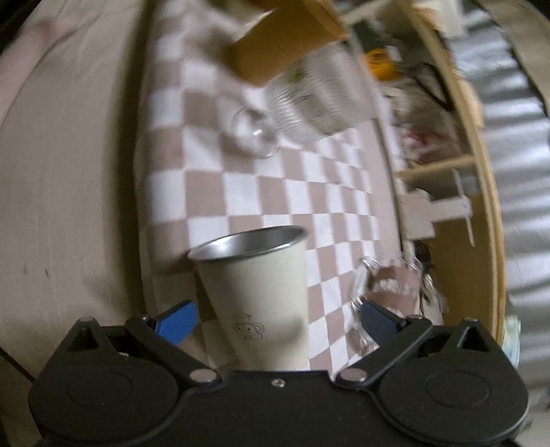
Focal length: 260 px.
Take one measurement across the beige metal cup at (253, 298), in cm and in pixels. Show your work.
Physical span ≈ 6.3 cm
Endpoints: (210, 299), (307, 297)
Span in pixels = √((307 − 210)² + (299 − 297)²) = 97 px
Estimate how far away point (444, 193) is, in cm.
75.3
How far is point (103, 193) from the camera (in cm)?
19.2
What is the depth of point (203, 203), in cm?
19.7
